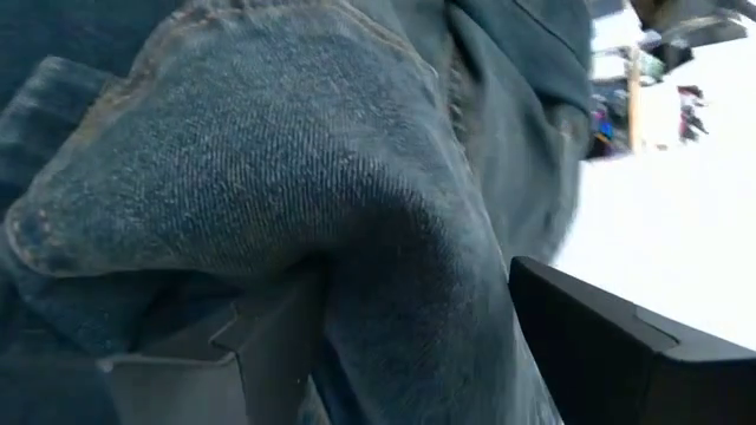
From where the fingers are now, what move reaches the dark garment at (350,133)? Give all three directions. Give it in millimeters.
left 16, then up 43, then back 12
